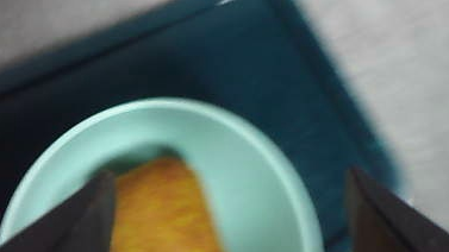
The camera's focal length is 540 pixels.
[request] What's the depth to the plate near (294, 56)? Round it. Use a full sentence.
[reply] The plate near (294, 56) has a depth from the camera of 31 cm.
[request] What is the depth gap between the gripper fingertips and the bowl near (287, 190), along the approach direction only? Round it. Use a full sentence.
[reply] The forward offset of the bowl near (287, 190) from the gripper's fingertips along the gripper's axis is 9 cm.
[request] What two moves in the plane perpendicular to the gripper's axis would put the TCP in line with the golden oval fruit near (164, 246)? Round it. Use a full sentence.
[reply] The alignment correction needed for the golden oval fruit near (164, 246) in gripper coordinates is 3 cm to the left and 8 cm down.
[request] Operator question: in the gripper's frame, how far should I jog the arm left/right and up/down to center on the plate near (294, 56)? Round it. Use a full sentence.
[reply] The in-plane displacement from the gripper axis to the plate near (294, 56) amounts to 3 cm to the right and 4 cm down.
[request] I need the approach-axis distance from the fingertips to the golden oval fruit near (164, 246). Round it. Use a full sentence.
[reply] Along where the gripper points, the separation between its tips and the golden oval fruit near (164, 246) is 7 cm.
